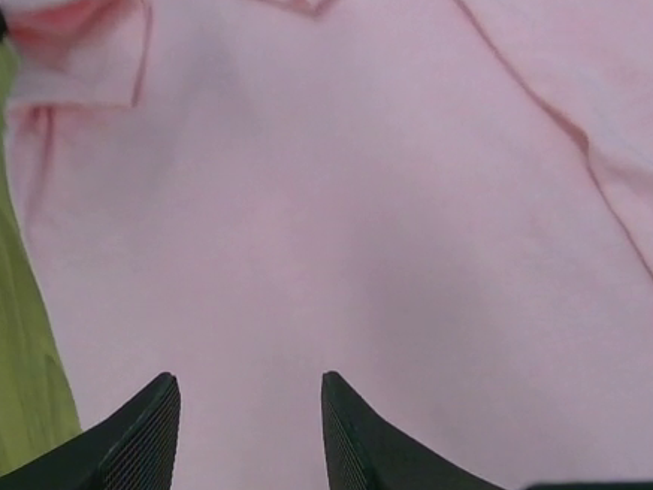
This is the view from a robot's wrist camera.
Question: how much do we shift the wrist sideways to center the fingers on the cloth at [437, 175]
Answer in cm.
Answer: Right: 8.3 centimeters

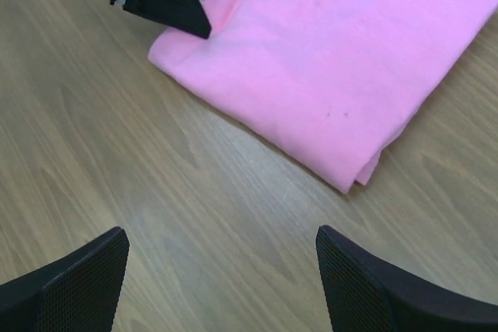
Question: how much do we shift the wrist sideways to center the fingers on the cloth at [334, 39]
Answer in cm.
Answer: Right: 9.4 centimeters

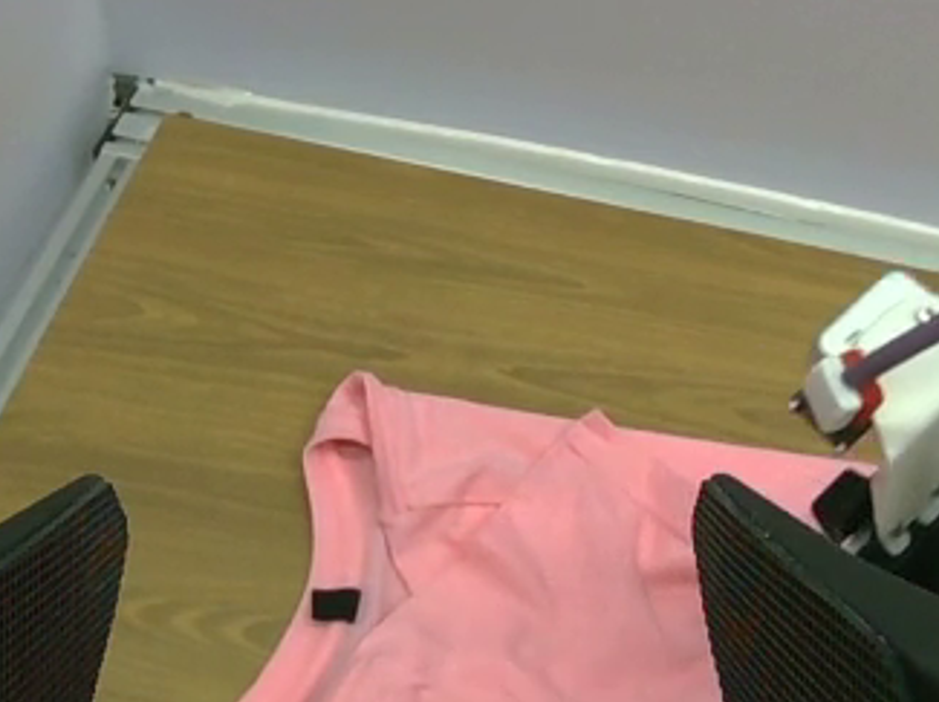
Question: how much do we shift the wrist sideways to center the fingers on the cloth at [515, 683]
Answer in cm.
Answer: Right: 3.3 centimeters

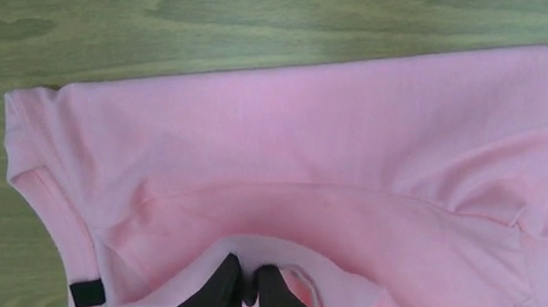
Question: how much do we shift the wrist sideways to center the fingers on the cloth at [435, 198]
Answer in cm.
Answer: Right: 8.6 centimeters

